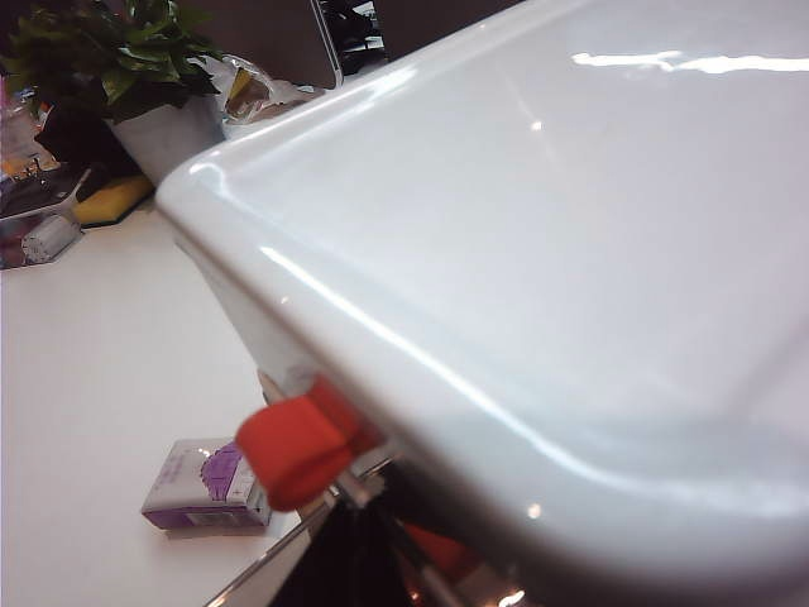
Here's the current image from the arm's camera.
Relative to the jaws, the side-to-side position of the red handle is 0.3 inches left.
